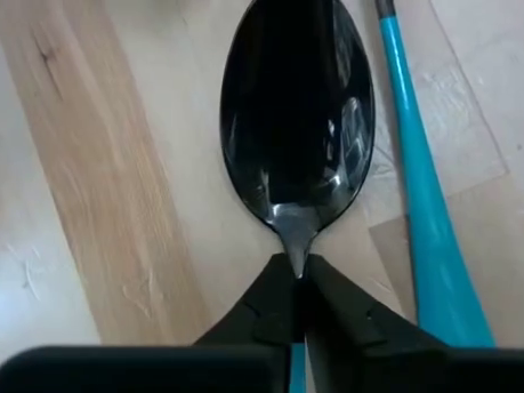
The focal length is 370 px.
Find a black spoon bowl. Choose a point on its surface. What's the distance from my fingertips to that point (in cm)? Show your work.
Where the fingertips would meet: pixel (298, 271), depth ~ 10.9 cm
Black spoon bowl: pixel (297, 112), depth ~ 9.4 cm
Forward = object depth - fingertip depth = 9.4 - 10.9 = -1.5 cm
Right of the fingertips ~ -0.2 cm
Down from the fingertips ~ -4.3 cm
Straight-line distance = sqrt(forward**2 + right**2 + down**2) = sqrt((-1.5)**2 + (-0.2)**2 + (-4.3)**2) = 4.6 cm
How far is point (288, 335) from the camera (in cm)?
6.3
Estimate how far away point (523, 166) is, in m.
0.094
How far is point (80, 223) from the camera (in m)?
0.102
